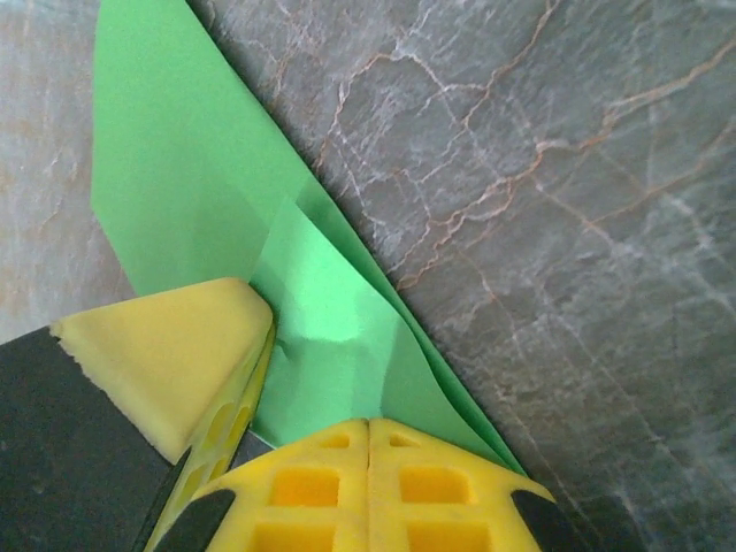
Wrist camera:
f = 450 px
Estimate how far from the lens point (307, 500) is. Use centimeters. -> 7.4 centimeters.
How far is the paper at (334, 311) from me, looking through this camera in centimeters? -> 9.5 centimeters.
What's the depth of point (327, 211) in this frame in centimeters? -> 9.5 centimeters.
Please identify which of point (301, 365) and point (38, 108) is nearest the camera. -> Point (301, 365).
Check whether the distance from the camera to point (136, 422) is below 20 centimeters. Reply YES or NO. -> YES.
